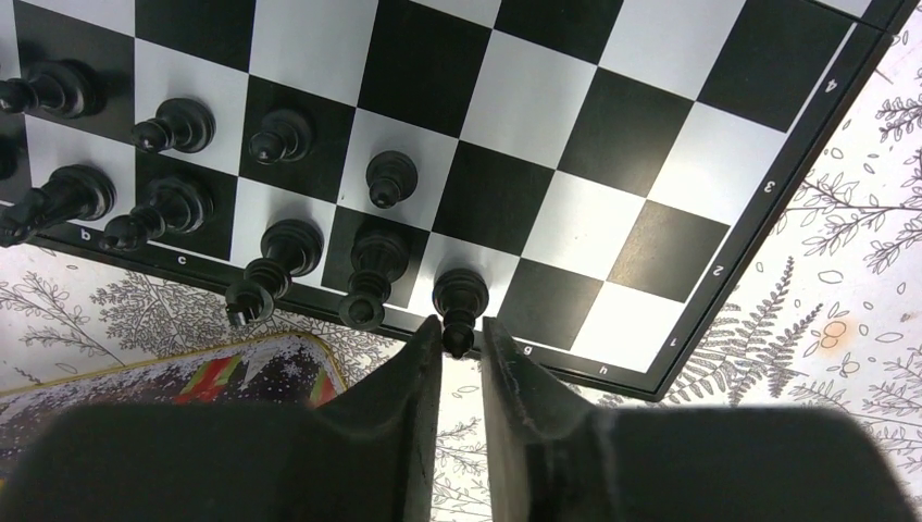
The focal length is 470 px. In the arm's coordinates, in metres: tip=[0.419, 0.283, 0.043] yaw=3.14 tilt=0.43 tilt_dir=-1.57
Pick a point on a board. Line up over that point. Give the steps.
Board: at (606, 125)
Going straight down, the gripper lands at: (462, 324)
Error right in the image ≈ 0.043 m
Error up in the image ≈ 0.058 m
Image right, in the arm's axes = (cos(yaw), sin(yaw)) = (cos(3.14), sin(3.14)) = (-1.000, 0.002)
Image up, in the arm's axes = (-sin(yaw), cos(yaw)) = (-0.002, -1.000)
Move = error right · image right + error up · image up = 0.043 · (-1.000, 0.002) + 0.058 · (-0.002, -1.000) = (-0.043, -0.058) m
Goal = tip + move = (0.419, 0.283) + (-0.043, -0.058) = (0.376, 0.225) m
Distance to move = √((-0.043)² + (-0.058)²) = 0.072 m
Lined up before moving (within 0.02 m)? 0.072 ≥ 0.02, so no
